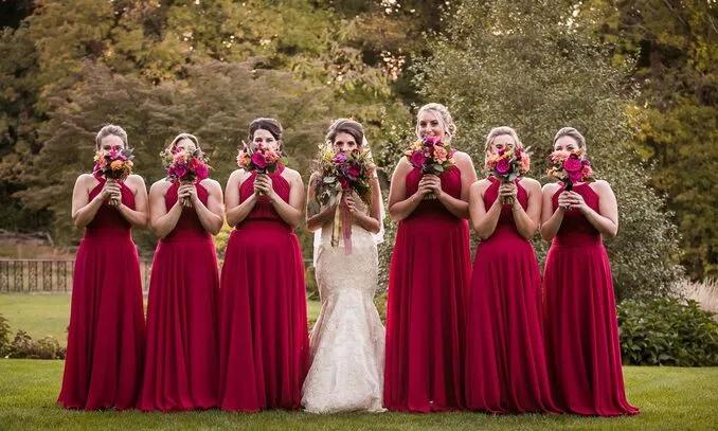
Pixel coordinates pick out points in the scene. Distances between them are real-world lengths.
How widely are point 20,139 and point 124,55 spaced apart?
5922mm

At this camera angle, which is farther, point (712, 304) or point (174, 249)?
point (712, 304)

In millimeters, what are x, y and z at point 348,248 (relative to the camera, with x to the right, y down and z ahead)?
(-93, 304, 10789)

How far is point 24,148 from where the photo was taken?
37.7 metres

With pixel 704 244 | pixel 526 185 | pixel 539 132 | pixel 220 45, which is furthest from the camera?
pixel 220 45

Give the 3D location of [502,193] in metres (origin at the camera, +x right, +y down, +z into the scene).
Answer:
(1.23, -0.19, 10.00)

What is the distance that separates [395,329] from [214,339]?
64.1 inches

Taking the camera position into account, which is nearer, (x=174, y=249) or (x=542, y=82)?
(x=174, y=249)

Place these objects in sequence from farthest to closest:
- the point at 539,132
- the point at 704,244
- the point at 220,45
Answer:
the point at 220,45
the point at 704,244
the point at 539,132

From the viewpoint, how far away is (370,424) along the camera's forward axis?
951cm

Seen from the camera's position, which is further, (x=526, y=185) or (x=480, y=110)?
(x=480, y=110)

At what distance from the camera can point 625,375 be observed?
13820 millimetres

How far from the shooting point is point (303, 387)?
1041 cm

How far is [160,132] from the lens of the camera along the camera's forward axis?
30.1m

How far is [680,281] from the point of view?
2047cm

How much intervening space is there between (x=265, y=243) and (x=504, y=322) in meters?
2.24

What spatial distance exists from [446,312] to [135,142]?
2158 centimetres

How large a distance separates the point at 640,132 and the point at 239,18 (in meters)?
13.3

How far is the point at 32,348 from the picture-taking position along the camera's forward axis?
16.9 m

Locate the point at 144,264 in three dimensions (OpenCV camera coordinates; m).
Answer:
(-5.84, 1.33, 31.73)

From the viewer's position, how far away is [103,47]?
36.2 metres

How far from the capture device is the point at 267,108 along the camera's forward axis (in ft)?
100

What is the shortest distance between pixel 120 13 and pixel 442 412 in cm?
2920
